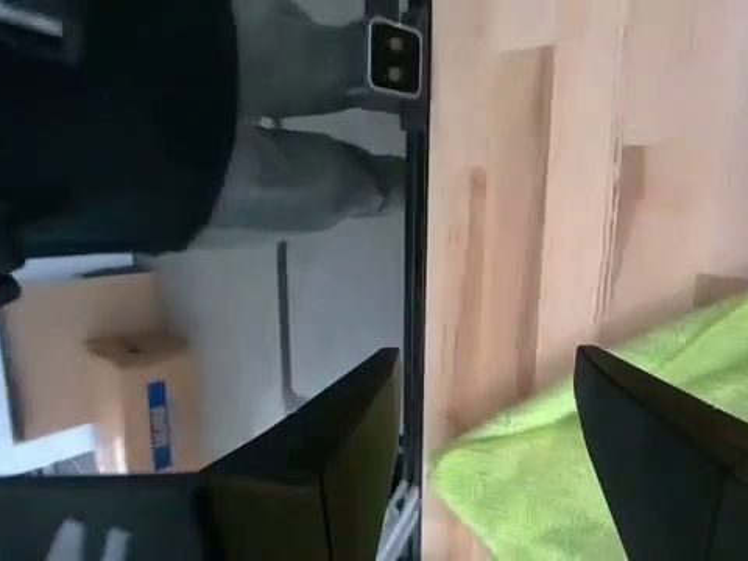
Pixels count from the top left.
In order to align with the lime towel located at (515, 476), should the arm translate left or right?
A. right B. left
A
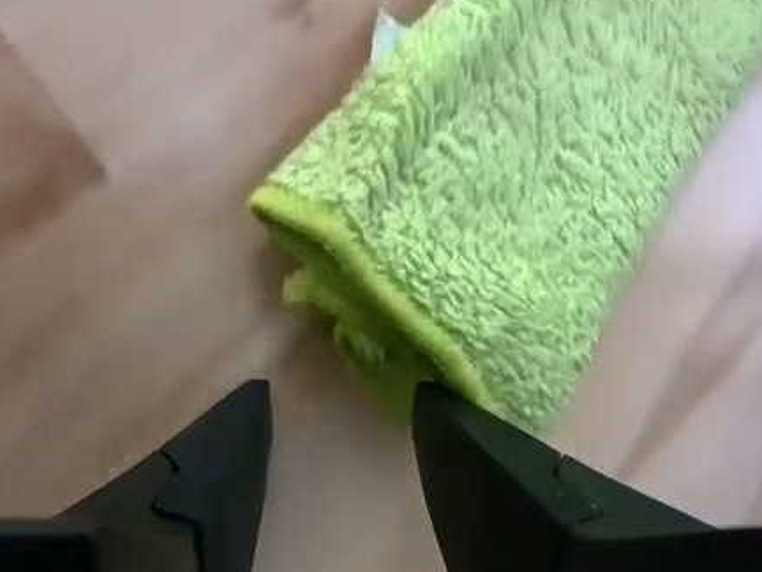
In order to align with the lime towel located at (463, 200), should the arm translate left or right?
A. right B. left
A
